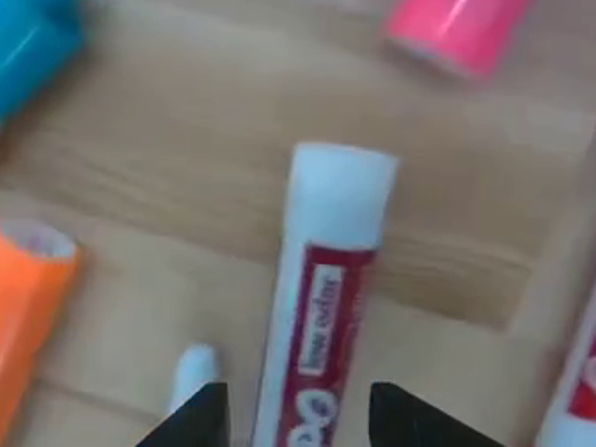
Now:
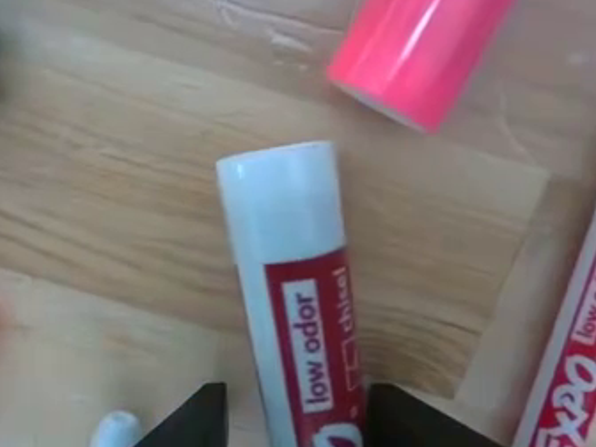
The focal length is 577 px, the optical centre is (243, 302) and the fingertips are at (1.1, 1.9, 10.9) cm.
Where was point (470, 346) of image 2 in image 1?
[522, 281]
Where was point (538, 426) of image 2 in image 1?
[587, 355]
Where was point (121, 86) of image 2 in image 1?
[202, 50]
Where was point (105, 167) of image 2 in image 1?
[187, 125]
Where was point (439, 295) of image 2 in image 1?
[493, 235]
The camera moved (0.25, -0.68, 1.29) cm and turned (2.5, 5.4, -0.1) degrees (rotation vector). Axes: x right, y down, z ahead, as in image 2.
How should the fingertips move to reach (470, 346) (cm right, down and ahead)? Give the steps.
In image 1: (522, 281)
Lens distortion: small
Without the rotation = (522, 281) rotated by (-2.5, -5.4, 0.1) degrees = (458, 307)
Shift in y = 307 − 346 = -39 px
Pixels from centre = 307 − 302 = 5 px
Depth = (focal length × move down − pixels from centre × move ahead) / shift = (577 × (-0.68) − 5 × 1.29) / (-39) = (-392.36 − 6.45) / (-39) = -398.81 / (-39) = 10.2 cm
Right of the camera = (x − centre x) × depth / focal length = (470 − 243) × 10.2 / 577 = 4.0 cm
Down from the camera = (y − centre y) × depth / focal length = (346 − 302) × 10.2 / 577 = 0.8 cm
From the fingertips = (right, down, depth) − fingertips = (4.0, 0.8, 10.2) − (1.1, 1.9, 10.9) = (2.9, -1.1, -0.7) cm
Between the fingers? maybe
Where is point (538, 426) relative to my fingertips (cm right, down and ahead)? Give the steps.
In image 1: (587, 355)
Lens distortion: small
Without the rotation = (587, 355) rotated by (-2.5, -5.4, 0.1) degrees = (518, 378)
Shift in y = 378 − 426 = -48 px
Pixels from centre = 378 − 302 = 76 px
Depth = (focal length × move down − pixels from centre × move ahead) / shift = (577 × (-0.68) − 76 × 1.29) / (-48) = (-392.36 − 98.04) / (-48) = -490.4 / (-48) = 10.2 cm
Right of the camera = (x − centre x) × depth / focal length = (538 − 243) × 10.2 / 577 = 5.2 cm
Down from the camera = (y − centre y) × depth / focal length = (426 − 302) × 10.2 / 577 = 2.2 cm
From the fingertips = (right, down, depth) − fingertips = (5.2, 2.2, 10.2) − (1.1, 1.9, 10.9) = (4.1, 0.3, -0.7) cm
Between the fingers? maybe
